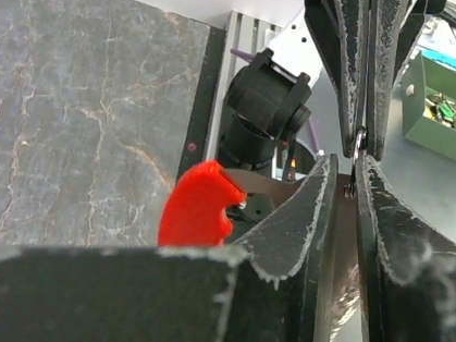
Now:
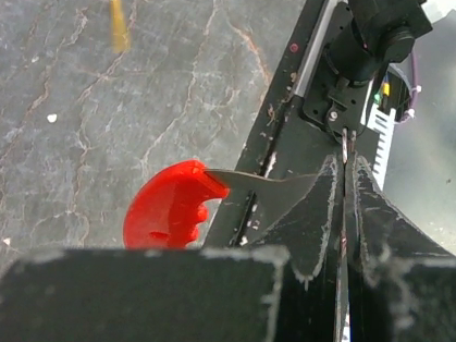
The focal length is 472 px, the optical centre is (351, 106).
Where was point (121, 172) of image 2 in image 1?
hidden
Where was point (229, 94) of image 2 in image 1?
[132, 212]
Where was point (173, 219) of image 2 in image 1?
moved
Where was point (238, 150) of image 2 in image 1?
hidden
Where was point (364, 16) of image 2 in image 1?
[245, 106]
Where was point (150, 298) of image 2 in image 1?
on the gripper
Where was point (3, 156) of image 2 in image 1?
out of view
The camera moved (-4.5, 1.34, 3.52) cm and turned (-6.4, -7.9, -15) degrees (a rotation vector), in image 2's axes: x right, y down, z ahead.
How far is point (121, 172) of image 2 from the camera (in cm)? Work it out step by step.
Match in image 1: hidden, so can't triangulate
Estimated depth ~ 37.9 cm
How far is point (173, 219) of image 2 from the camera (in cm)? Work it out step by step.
Match in image 1: it moved, so can't triangulate
Estimated depth ~ 18.1 cm
